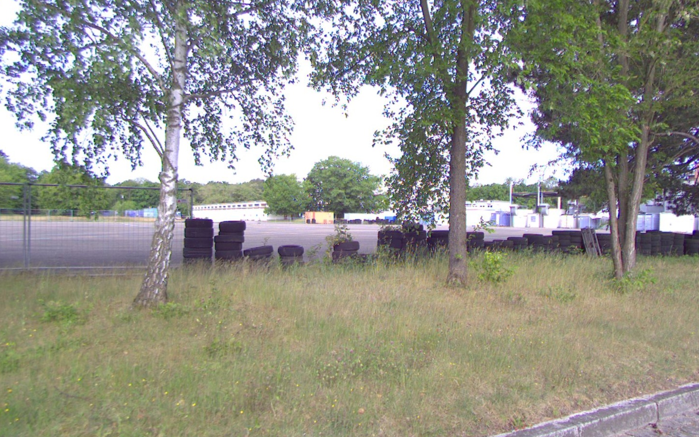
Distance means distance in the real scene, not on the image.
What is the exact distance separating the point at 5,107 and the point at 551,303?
859 centimetres

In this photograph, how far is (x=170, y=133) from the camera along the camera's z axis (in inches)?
251

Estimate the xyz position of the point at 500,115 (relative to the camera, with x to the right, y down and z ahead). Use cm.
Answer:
(282, -185, 903)

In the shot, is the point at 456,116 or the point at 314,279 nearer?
the point at 456,116

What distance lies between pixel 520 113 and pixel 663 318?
4.13 meters

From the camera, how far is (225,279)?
8.32 meters

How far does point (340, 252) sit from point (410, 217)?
2091 millimetres

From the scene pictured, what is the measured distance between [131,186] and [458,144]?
24.7ft

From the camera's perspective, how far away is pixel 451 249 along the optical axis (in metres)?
8.10

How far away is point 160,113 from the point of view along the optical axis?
6.05 m

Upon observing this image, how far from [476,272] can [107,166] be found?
6.34 meters

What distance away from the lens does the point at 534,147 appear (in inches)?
394

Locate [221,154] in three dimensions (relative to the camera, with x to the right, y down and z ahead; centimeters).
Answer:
(-217, -104, 811)

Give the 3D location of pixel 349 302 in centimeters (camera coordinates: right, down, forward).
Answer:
(0, 111, 658)

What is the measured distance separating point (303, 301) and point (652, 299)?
214 inches

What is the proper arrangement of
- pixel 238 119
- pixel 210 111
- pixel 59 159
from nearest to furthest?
pixel 59 159 → pixel 210 111 → pixel 238 119

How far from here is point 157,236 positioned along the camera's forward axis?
6261 millimetres

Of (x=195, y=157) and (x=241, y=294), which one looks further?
(x=195, y=157)

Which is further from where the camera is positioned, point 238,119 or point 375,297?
point 238,119

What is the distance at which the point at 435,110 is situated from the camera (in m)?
7.50

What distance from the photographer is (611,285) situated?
887 cm

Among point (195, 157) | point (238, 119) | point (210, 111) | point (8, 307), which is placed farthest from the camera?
point (238, 119)

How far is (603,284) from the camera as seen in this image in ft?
28.3
